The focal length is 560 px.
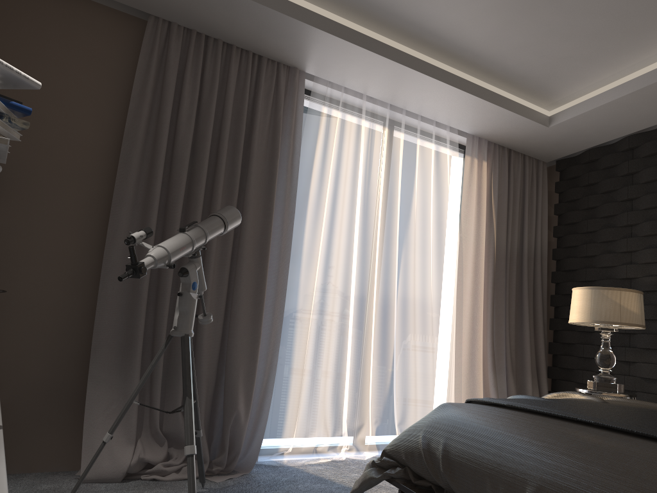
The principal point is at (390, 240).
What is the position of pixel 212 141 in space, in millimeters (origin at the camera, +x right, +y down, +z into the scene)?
(-1072, -596, 3390)

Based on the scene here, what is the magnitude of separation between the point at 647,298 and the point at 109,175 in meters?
3.55

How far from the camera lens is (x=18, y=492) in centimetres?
247

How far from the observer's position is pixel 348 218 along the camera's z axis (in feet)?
12.8

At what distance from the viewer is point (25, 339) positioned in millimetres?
2816

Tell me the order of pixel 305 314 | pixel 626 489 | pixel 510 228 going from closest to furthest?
pixel 626 489 < pixel 305 314 < pixel 510 228

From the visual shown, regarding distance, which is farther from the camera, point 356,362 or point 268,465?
point 356,362

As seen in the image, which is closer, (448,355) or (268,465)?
(268,465)

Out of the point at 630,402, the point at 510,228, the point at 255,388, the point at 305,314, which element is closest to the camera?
the point at 630,402

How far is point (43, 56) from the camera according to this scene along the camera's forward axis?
297cm

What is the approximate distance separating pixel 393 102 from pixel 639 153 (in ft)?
6.17

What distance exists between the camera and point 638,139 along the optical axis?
4.24 m

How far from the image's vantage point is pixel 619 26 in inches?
127

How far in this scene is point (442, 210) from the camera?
4389 millimetres

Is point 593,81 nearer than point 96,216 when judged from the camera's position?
No

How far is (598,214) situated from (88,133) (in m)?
3.61

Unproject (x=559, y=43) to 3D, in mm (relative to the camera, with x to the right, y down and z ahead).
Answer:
(1043, -1212, 3476)

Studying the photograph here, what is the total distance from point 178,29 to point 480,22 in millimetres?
1770

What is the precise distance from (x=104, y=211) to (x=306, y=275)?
4.03 feet

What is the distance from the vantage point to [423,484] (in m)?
2.12

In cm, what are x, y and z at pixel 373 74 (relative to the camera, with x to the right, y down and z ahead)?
(-11, -109, 371)

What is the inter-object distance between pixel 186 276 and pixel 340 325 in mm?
1410

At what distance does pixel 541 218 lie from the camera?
5.02 m
